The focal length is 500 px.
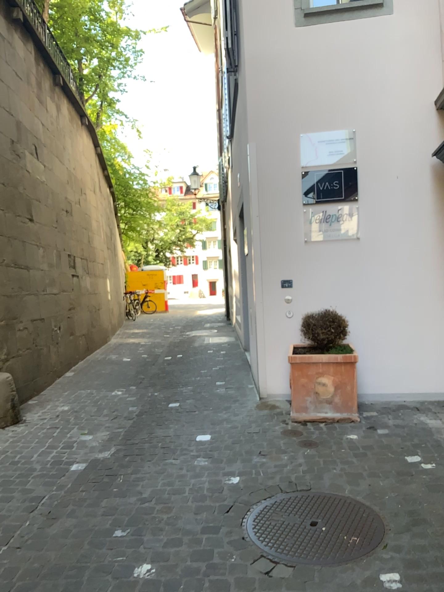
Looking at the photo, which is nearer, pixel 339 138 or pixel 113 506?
pixel 113 506

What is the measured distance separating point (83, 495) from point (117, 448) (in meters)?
0.73

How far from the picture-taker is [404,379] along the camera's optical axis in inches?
180

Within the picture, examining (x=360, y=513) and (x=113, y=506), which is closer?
(x=360, y=513)

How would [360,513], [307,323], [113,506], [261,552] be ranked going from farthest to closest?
1. [307,323]
2. [113,506]
3. [360,513]
4. [261,552]

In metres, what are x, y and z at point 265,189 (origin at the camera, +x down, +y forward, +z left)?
(-0.99, 4.73, -0.41)

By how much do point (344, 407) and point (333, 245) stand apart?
4.91ft

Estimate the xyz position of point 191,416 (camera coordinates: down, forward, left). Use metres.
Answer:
(1.09, 4.45, 0.28)

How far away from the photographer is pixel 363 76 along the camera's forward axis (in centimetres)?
458

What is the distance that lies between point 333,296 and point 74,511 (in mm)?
2880

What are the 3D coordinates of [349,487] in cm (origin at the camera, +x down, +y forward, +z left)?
(113, 290, -73)

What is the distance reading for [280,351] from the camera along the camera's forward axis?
4707mm

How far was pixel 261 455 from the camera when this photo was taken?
3.45 metres

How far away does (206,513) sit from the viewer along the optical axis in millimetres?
2693

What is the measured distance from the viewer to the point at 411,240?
4.52 meters

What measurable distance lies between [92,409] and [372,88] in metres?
3.99

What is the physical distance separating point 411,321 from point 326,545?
106 inches

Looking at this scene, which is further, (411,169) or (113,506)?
(411,169)

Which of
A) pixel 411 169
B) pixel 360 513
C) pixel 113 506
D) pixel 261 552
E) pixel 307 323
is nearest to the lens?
pixel 261 552

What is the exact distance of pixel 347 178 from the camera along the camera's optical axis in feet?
15.1

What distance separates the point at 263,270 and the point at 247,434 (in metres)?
1.59

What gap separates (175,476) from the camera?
3.20 m

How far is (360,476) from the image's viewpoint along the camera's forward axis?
9.95 feet
